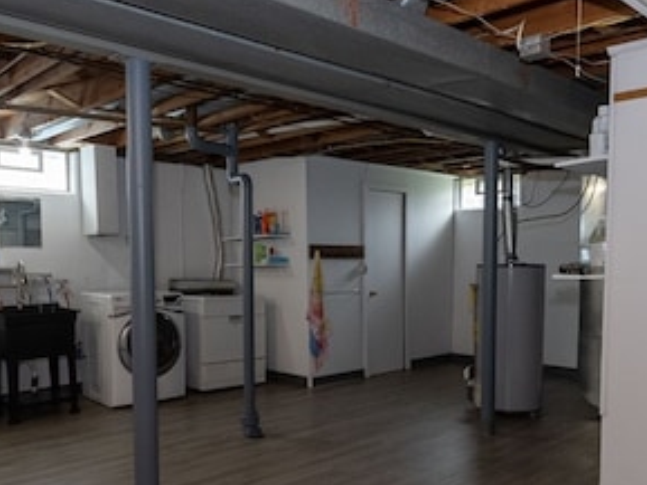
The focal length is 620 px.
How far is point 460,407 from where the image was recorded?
18.1 ft

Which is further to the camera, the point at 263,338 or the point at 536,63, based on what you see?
the point at 263,338

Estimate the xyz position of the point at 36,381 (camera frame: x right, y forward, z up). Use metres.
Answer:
(-2.66, 5.69, -1.30)

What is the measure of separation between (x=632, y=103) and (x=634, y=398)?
4.93ft

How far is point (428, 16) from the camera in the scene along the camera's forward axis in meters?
2.92

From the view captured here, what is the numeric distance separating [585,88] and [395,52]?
79.5 inches

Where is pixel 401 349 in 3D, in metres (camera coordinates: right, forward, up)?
(0.95, 7.40, -1.32)

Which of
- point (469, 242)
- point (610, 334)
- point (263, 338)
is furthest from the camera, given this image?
point (469, 242)

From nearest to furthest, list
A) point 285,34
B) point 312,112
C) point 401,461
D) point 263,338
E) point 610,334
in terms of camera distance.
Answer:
point 285,34 → point 610,334 → point 401,461 → point 312,112 → point 263,338

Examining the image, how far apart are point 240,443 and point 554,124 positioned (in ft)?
10.1

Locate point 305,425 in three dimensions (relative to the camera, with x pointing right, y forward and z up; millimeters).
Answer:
(-144, 4946, -1510)

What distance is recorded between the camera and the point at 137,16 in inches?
89.7

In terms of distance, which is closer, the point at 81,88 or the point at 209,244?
the point at 81,88

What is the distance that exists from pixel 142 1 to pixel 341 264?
16.0 ft

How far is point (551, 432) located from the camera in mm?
4726

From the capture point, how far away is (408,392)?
20.3 ft

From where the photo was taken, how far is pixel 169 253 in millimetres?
6890

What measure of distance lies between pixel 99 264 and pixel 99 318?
37.2 inches

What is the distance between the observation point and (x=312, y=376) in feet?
21.2

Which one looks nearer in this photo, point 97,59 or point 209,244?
point 97,59

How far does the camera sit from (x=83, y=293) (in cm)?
600

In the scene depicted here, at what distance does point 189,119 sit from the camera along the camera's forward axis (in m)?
4.55

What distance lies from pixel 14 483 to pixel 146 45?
278 cm
